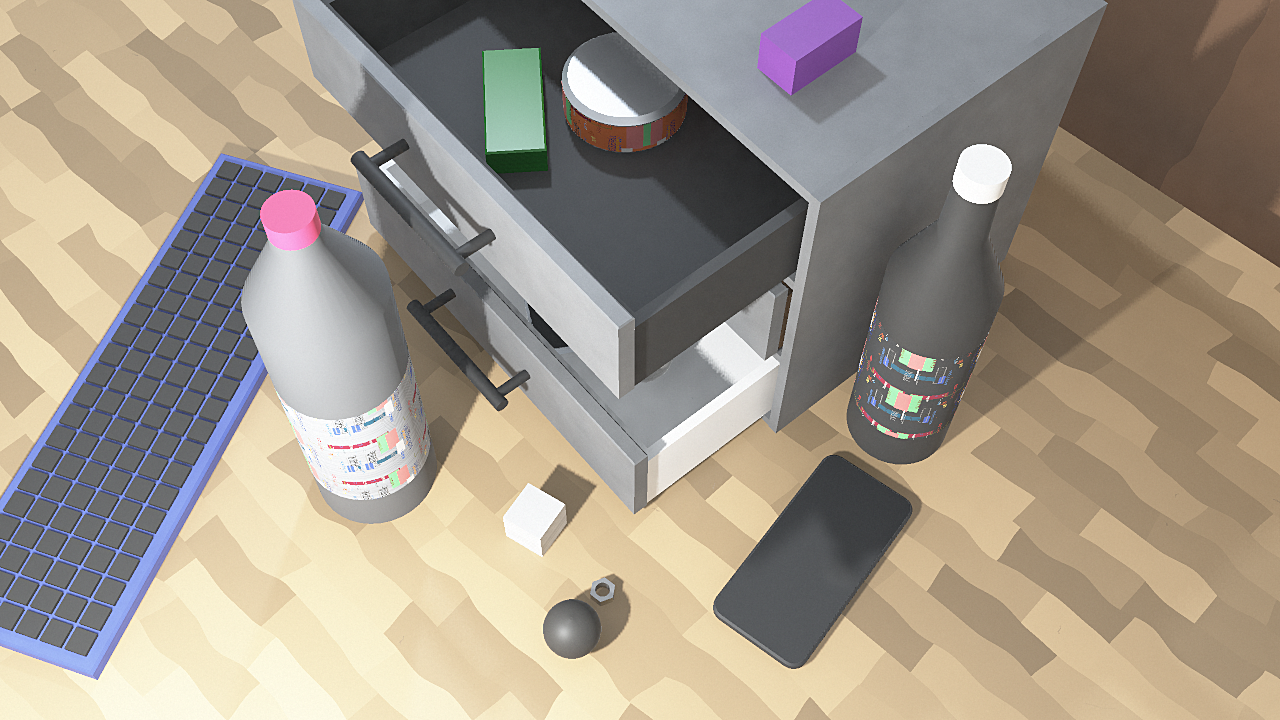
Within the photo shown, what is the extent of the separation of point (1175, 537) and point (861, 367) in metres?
0.261

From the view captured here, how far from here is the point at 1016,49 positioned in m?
0.853

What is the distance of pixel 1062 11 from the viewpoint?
0.871 m

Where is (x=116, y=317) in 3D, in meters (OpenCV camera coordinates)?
(-0.408, -0.033, 1.062)

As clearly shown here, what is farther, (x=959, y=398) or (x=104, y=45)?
(x=104, y=45)

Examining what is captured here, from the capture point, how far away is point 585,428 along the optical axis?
956mm

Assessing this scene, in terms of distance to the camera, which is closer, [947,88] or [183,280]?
[947,88]

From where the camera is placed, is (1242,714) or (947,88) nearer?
(947,88)

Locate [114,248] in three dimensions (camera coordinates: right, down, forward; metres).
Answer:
(-0.429, -0.091, 1.112)

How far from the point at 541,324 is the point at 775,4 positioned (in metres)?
0.315

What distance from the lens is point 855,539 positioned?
0.974m

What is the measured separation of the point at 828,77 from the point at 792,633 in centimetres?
37.5

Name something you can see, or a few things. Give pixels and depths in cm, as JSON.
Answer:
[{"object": "keyboard", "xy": [142, 427], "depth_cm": 100.7}, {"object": "bottle", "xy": [931, 319], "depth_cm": 85.4}]

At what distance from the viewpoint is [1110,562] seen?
0.975 metres

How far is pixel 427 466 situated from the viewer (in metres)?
0.977

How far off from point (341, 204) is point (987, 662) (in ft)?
2.024

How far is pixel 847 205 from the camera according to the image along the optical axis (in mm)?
817

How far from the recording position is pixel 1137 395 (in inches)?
41.22
